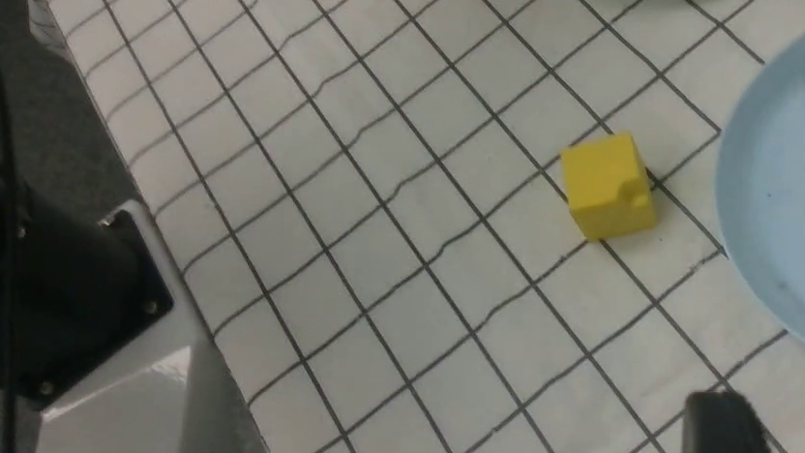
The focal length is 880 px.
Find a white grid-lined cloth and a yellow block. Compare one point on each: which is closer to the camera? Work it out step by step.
White grid-lined cloth: at (347, 63), depth ~ 53.4 cm
Yellow block: at (601, 165), depth ~ 40.9 cm
Depths: 40.9 < 53.4
Answer: yellow block
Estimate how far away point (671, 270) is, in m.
0.412
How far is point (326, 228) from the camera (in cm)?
48.7
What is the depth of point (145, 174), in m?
0.549
